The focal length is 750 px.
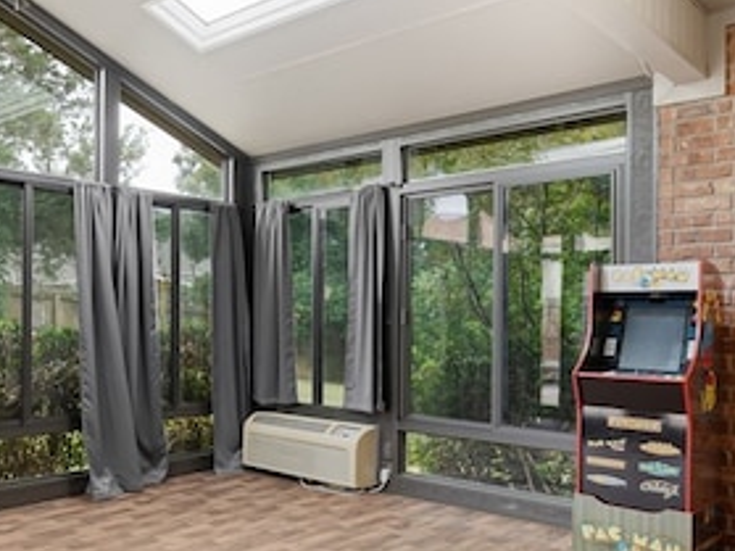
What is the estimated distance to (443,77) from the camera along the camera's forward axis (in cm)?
475

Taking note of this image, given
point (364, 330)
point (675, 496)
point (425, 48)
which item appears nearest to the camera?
point (675, 496)

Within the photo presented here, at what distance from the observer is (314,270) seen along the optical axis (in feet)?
19.1

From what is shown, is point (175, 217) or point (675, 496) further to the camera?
point (175, 217)

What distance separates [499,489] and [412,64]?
2655 millimetres

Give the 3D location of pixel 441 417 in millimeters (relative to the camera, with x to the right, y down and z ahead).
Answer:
(440, 950, 5253)

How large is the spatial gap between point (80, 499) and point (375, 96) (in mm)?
3274

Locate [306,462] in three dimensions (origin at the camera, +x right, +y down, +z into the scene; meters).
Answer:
(-0.46, 1.33, 5.39)

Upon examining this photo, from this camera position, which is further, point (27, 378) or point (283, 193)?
point (283, 193)

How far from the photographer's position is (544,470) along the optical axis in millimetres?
4942

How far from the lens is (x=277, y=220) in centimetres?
585

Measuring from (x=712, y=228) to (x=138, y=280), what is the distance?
11.1ft

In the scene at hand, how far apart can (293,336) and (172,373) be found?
981 mm

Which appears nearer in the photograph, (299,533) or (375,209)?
(299,533)

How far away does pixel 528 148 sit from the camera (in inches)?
199

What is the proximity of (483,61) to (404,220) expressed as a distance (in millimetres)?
1241

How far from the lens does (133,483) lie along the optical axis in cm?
490

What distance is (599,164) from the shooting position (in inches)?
186

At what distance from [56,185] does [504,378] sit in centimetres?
311

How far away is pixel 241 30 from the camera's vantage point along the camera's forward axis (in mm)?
4619

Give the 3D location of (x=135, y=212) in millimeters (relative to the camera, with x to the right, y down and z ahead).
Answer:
(-1641, -451, 5119)

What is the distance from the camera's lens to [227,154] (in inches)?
239

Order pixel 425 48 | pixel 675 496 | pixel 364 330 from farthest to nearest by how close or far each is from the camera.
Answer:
pixel 364 330, pixel 425 48, pixel 675 496
